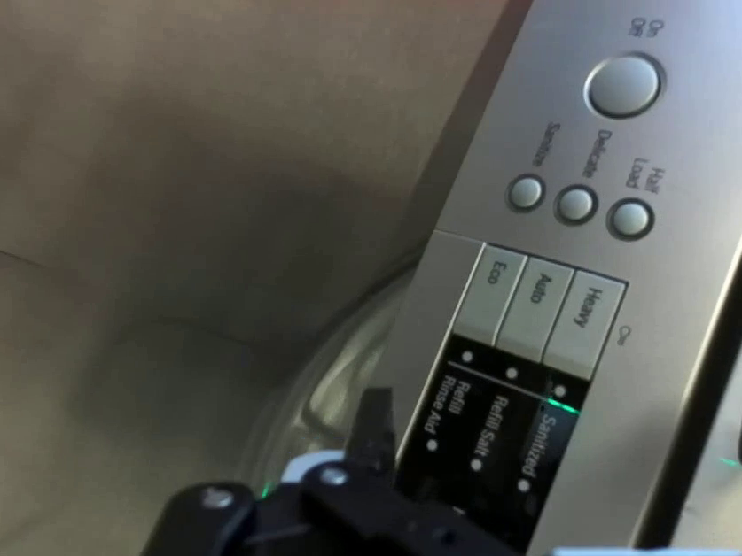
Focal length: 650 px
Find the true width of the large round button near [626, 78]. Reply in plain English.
The real width of the large round button near [626, 78] is roughly 2.1 cm.
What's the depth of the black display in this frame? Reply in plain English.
The image puts the black display at a depth of 18.9 cm.
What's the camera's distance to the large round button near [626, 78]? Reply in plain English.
The large round button near [626, 78] lies at roughly 20.1 cm from the camera.
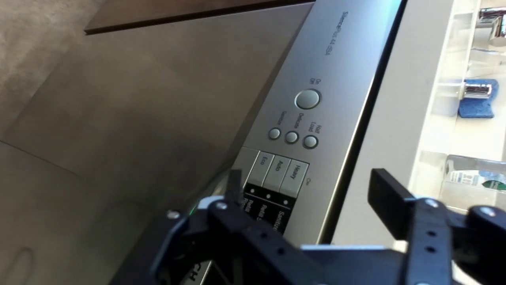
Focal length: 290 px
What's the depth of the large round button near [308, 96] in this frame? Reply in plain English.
The image puts the large round button near [308, 96] at a depth of 26.5 cm.
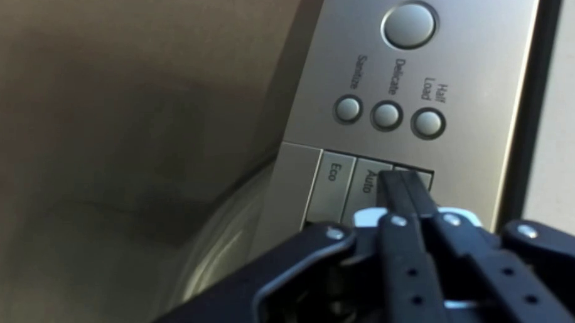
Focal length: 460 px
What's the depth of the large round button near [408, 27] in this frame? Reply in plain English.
The image puts the large round button near [408, 27] at a depth of 19.6 cm.
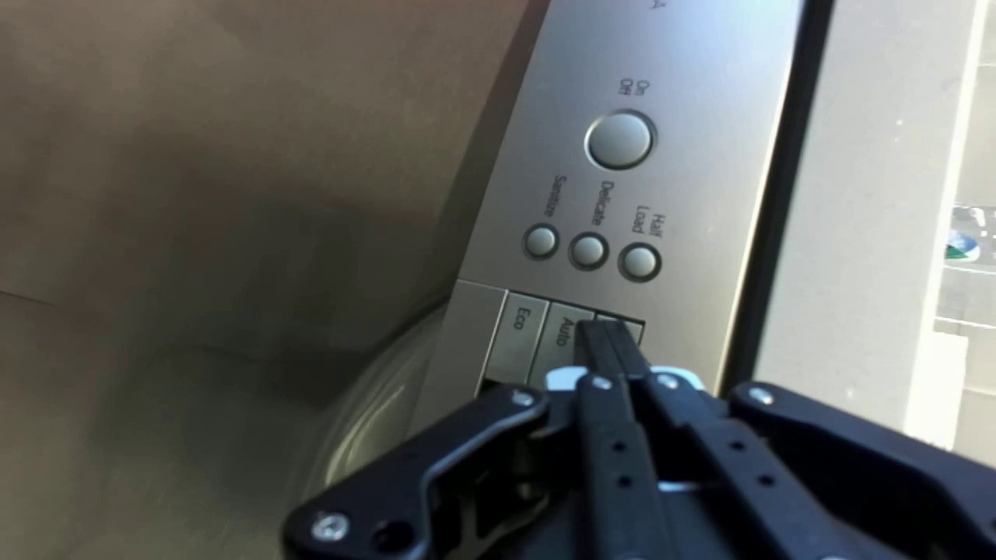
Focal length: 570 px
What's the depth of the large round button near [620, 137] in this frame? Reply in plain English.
The image puts the large round button near [620, 137] at a depth of 19.6 cm.
